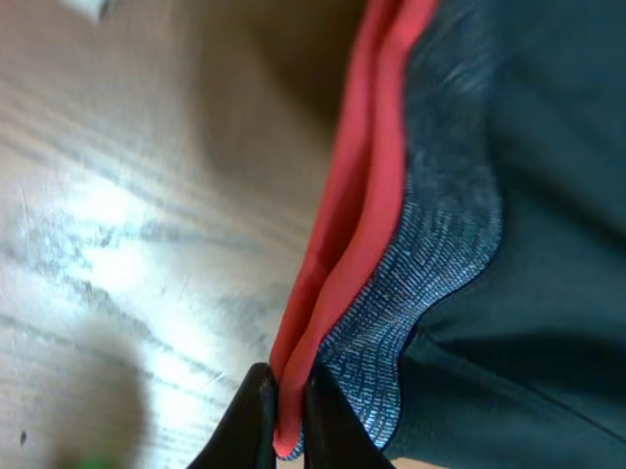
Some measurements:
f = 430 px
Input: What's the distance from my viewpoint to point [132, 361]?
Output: It's about 7.9 inches away.
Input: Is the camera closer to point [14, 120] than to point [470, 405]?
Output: yes
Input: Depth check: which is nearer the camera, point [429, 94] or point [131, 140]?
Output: Point [131, 140] is nearer.
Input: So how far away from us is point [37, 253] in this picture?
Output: That's 6.9 inches.
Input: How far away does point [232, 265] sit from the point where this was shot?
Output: Somewhere near 7.8 inches.
